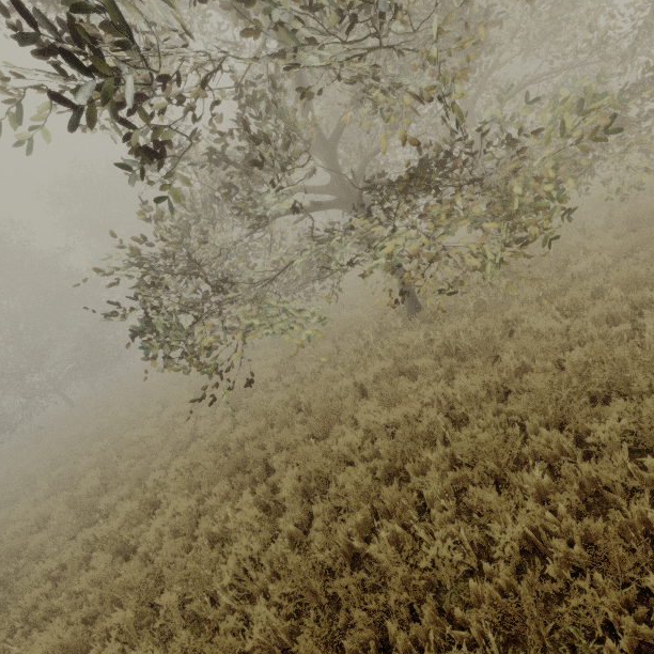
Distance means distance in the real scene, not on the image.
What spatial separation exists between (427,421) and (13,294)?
33.1 metres

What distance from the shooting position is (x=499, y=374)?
5.72m

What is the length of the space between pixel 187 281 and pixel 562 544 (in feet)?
25.1

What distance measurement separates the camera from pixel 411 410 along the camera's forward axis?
5783mm

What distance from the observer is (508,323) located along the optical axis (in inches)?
305

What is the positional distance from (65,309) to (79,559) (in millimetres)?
26919

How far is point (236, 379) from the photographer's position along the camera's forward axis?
44.8 ft

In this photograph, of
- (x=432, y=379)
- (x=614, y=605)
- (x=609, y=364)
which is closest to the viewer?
(x=614, y=605)

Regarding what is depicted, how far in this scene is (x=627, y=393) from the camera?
4.69m

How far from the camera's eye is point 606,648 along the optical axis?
2.65 meters

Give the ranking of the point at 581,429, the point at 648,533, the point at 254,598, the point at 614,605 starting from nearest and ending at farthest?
the point at 614,605 < the point at 648,533 < the point at 581,429 < the point at 254,598

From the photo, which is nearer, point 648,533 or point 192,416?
point 648,533

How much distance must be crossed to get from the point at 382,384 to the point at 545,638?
14.3 feet

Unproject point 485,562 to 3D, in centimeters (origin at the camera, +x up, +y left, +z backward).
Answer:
(-253, -170, -374)

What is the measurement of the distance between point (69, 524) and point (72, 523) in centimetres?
13

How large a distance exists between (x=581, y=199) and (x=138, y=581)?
1687cm

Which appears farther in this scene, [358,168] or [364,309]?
[364,309]

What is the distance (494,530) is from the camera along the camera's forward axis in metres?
3.74

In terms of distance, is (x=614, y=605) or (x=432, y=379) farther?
(x=432, y=379)

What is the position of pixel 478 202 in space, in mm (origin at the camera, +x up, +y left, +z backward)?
(1892, -2288, -5196)

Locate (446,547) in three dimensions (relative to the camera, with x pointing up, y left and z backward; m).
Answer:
(-2.34, -1.26, -3.69)

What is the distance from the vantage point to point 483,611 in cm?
322

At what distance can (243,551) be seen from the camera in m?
4.72
